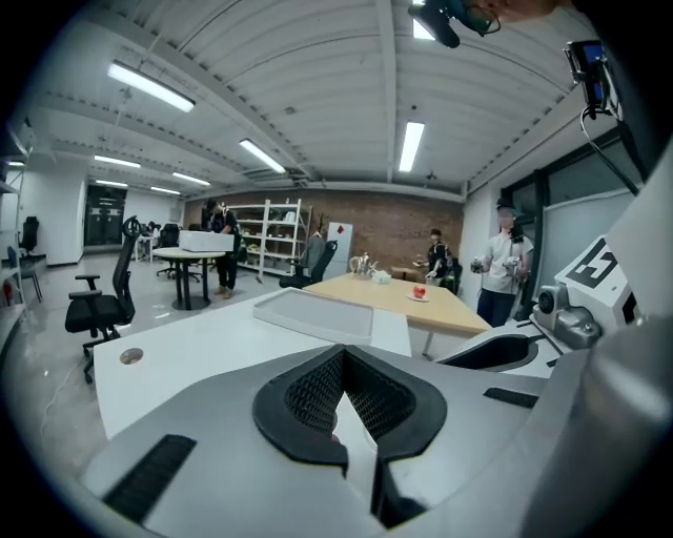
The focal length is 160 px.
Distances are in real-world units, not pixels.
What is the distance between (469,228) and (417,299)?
3188 millimetres

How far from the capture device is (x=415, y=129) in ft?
4.544

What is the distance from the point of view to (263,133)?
189.8 centimetres

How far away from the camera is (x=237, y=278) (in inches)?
125.71

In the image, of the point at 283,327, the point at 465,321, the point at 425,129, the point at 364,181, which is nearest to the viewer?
the point at 283,327

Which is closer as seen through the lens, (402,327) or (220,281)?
(402,327)

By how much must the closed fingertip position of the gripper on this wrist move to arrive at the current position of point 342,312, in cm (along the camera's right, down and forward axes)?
(-0.6, 10.8, 45.0)

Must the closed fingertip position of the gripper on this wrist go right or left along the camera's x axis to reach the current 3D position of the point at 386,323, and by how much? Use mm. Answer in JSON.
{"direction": "right", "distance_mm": 156}

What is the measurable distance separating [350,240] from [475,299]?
2713 mm

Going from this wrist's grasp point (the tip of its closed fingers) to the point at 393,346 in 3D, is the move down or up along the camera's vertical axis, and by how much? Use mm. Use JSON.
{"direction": "down", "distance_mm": 164}

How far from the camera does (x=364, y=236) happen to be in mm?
3825

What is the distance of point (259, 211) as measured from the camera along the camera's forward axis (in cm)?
422.0

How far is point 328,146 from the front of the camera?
2.540 meters

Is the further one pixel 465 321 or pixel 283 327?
pixel 465 321

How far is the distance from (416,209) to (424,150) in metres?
1.466

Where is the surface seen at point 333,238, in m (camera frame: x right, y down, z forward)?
(-0.170, -0.644, 3.386)

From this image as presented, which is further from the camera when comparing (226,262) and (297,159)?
(297,159)

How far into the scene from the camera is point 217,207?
1877 millimetres

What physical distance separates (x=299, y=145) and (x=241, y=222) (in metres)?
2.766

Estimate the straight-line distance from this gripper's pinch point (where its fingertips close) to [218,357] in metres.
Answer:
0.322

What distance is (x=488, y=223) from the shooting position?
218.1 cm

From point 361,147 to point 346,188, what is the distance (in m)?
1.191

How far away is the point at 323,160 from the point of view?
10.076 ft

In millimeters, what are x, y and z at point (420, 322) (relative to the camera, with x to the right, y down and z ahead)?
(344, 239, 642)

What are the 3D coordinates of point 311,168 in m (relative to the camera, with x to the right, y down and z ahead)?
(-0.719, -2.385, 3.432)

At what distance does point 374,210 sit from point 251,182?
3.737 m

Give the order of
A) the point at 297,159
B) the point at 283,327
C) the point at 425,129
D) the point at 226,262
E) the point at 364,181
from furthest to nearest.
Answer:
the point at 364,181
the point at 297,159
the point at 226,262
the point at 425,129
the point at 283,327
